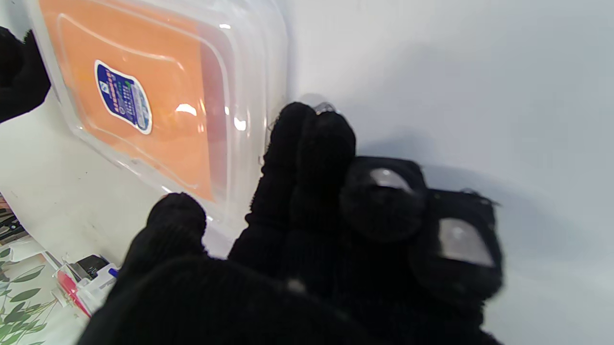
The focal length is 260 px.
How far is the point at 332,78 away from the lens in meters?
0.10

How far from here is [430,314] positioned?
0.06 m

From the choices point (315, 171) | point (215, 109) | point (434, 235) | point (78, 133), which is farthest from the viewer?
point (78, 133)

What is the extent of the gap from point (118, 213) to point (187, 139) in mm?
203

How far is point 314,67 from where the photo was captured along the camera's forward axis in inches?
4.14

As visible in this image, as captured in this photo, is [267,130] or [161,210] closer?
[161,210]

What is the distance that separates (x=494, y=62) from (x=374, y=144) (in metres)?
0.05

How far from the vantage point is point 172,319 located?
0.05 m

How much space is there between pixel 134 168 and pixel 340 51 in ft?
0.66

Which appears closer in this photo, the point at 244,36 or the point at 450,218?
the point at 450,218

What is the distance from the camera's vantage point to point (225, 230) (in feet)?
0.61

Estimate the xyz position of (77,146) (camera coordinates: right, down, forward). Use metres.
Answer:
(-0.234, -0.024, 0.264)

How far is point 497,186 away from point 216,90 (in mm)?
121

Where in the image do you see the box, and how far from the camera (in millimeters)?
(158, 96), 145 millimeters

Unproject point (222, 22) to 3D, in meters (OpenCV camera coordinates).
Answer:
(-0.035, -0.060, 0.106)

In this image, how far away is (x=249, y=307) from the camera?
0.162ft

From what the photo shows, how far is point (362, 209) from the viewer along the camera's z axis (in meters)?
0.07

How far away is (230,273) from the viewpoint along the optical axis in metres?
0.05
